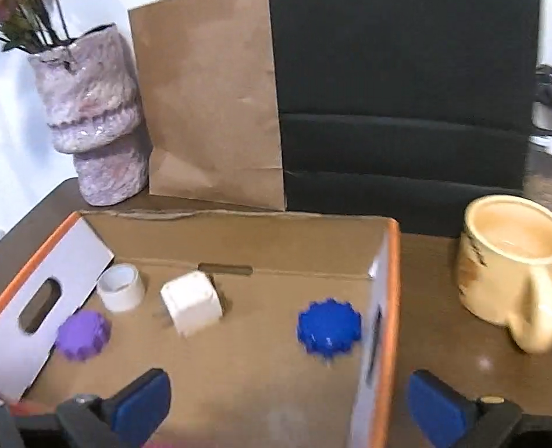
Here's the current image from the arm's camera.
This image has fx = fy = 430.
Which is closer to where the photo was taken from, pixel (110, 231) or pixel (126, 366)? pixel (126, 366)
Which is closer to where the photo was taken from, pixel (327, 130) or pixel (374, 340)? pixel (374, 340)
Which is closer to where the photo was taken from, pixel (408, 198) or pixel (503, 50)? pixel (503, 50)
What distance is pixel (490, 160) from the camera at? (in mm) Leave out the unit. 381
how far is pixel (503, 50) from pixel (126, 366) in real life
(in mm) Leave out the unit. 428
What's the straight distance from pixel (490, 160) over to pixel (110, 231)? (in mm) Leave out the unit. 395
